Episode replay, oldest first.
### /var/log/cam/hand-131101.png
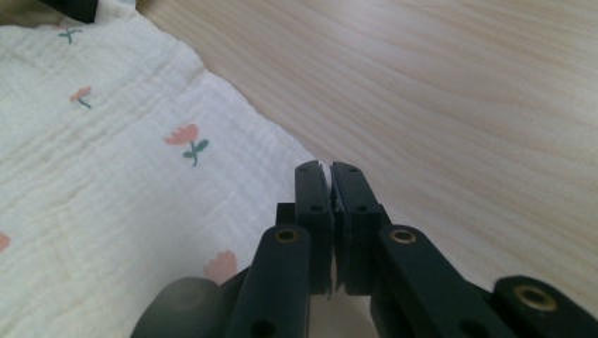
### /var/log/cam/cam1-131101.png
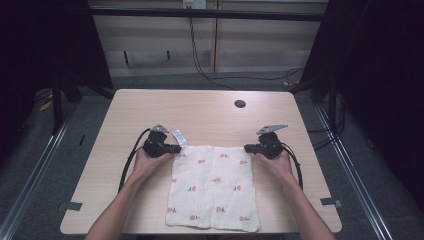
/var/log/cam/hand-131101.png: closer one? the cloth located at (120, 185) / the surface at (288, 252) surface at (288, 252)
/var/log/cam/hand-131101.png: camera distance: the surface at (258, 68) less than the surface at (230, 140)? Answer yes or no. no
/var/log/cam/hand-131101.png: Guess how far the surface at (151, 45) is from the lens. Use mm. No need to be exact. 202
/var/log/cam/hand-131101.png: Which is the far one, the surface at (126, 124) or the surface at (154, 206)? surface at (126, 124)
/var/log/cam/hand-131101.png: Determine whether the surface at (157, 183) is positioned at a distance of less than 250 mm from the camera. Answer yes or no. yes
